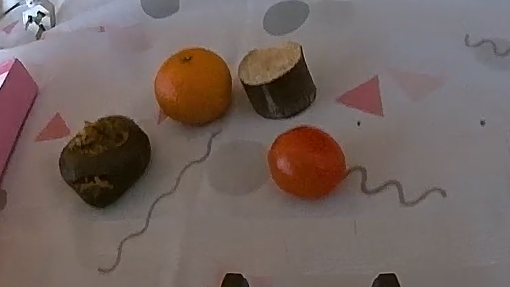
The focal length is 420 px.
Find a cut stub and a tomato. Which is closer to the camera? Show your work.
Cut stub: at (278, 84), depth ≈ 19.0 cm
Tomato: at (304, 159), depth ≈ 16.0 cm
Compare the depths: 16.0 < 19.0
Closer to the camera: tomato
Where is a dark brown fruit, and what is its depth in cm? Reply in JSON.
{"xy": [102, 161], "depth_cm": 17.5}
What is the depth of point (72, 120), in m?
0.228
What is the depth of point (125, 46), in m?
0.264
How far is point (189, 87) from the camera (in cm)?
19.1
